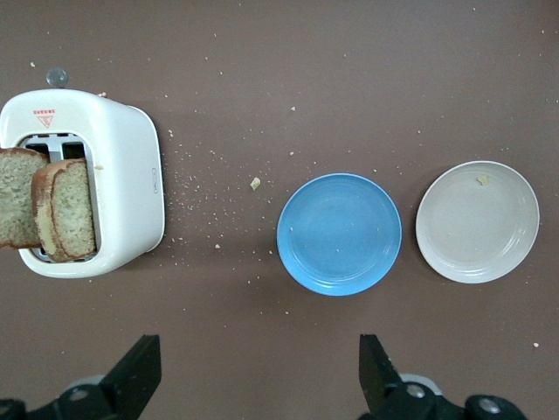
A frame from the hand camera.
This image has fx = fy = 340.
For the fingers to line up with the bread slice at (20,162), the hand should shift 27.0 centimeters to the left.
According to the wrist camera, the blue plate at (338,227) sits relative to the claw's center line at 0.7 centimeters up.
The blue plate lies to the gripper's right.
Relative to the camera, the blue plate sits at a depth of 55.2 centimeters.
